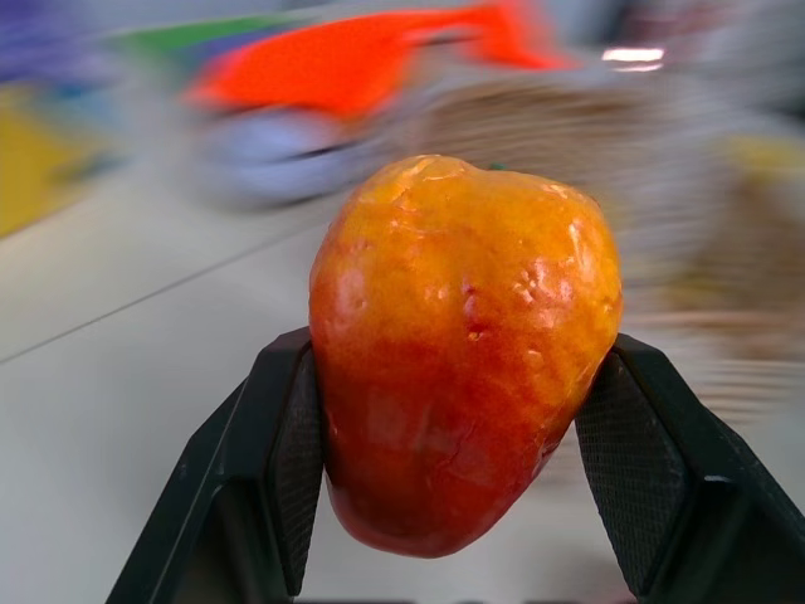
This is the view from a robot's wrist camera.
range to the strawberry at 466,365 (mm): 70
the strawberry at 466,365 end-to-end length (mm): 66
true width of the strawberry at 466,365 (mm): 45
